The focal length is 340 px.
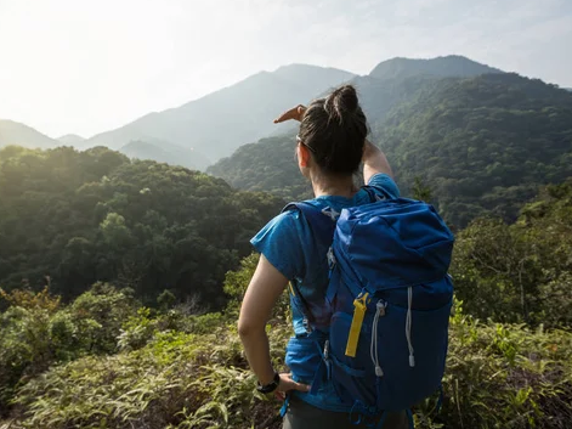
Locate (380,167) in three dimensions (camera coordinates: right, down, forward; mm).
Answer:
(415, -209, 1537)

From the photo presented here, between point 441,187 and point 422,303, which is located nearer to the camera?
point 422,303

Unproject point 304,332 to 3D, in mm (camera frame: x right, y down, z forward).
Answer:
(57, 386, 1094)

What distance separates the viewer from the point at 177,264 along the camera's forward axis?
31.3 m

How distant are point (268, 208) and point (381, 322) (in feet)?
136

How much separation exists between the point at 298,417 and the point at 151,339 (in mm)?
4019

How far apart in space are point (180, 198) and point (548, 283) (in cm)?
3557

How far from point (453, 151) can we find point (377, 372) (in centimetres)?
9016

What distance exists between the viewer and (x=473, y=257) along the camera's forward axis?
9.94 meters

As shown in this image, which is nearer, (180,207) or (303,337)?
(303,337)

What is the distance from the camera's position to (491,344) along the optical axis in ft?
8.45

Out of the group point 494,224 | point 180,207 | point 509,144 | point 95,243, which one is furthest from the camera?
point 509,144

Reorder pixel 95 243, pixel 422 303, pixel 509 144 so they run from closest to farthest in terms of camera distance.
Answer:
pixel 422 303, pixel 95 243, pixel 509 144

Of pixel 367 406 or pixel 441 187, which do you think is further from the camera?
pixel 441 187

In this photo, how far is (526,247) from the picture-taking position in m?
9.19

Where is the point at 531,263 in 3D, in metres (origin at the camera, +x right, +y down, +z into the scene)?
(5.74, 1.16, 8.38)

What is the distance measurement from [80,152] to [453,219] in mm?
53684

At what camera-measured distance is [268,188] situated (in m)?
78.9

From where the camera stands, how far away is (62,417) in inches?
81.7

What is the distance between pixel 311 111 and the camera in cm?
114

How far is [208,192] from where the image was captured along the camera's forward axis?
4029 cm

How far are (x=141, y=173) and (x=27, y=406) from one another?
41.3 meters

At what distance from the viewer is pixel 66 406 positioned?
7.39ft
